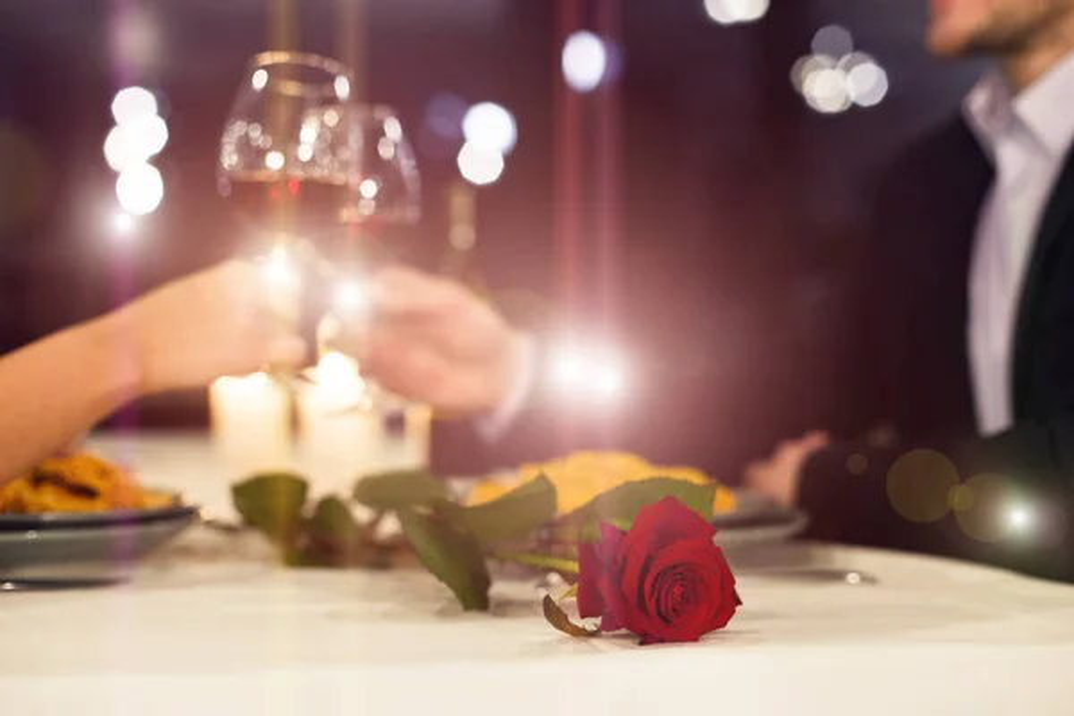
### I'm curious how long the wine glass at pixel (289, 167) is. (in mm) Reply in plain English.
About 194 millimeters.

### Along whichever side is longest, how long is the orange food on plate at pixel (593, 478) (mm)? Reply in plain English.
It's about 143 millimeters long.

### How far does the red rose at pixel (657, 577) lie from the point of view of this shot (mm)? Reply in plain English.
Estimated at 726 millimeters.

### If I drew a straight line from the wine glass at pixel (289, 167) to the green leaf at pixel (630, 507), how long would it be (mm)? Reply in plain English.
My estimate is 334 millimeters.

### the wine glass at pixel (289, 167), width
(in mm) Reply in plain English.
Roughly 82 millimeters.

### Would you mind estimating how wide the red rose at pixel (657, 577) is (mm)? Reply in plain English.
I'd say 67 millimeters.

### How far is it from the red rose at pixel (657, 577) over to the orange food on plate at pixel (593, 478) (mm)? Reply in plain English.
~191 millimeters

